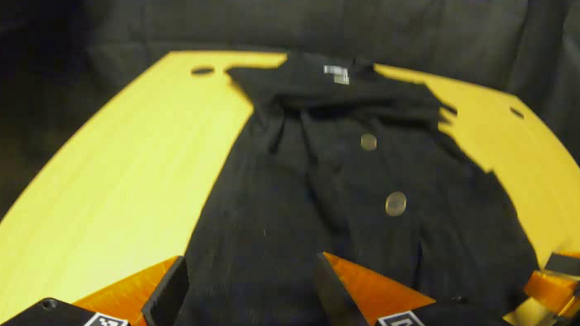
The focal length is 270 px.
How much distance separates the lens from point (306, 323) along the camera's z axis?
0.493 feet

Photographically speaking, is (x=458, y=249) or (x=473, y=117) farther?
(x=473, y=117)

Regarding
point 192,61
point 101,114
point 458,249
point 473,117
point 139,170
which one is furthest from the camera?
point 192,61

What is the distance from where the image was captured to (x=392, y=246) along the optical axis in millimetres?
198

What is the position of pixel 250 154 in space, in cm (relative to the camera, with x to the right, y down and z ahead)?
(-4.4, -1.1, 28.6)

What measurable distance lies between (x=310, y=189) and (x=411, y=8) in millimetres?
716

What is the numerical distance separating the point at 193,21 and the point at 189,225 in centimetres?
74.8

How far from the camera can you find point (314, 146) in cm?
28.9

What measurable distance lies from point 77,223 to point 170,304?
0.543 feet

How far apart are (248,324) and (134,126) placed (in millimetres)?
314

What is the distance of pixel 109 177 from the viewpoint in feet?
0.772

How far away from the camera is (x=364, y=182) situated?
0.255m

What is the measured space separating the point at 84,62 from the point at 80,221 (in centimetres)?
84.9

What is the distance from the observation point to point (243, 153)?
287 millimetres

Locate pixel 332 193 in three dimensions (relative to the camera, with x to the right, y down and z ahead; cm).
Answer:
(4.1, 3.2, 24.2)

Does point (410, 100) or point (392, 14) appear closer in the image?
point (410, 100)

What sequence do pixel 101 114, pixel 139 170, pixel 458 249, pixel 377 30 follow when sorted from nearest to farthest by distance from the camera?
pixel 458 249 < pixel 139 170 < pixel 101 114 < pixel 377 30

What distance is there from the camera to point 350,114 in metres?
0.339

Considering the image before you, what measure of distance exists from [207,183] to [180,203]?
0.124 feet

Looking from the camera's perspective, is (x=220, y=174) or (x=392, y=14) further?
(x=392, y=14)

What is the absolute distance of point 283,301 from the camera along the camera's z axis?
163mm

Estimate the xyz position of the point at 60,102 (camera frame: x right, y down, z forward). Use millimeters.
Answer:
(-706, -205, 554)

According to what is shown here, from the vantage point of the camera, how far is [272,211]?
23.0 cm
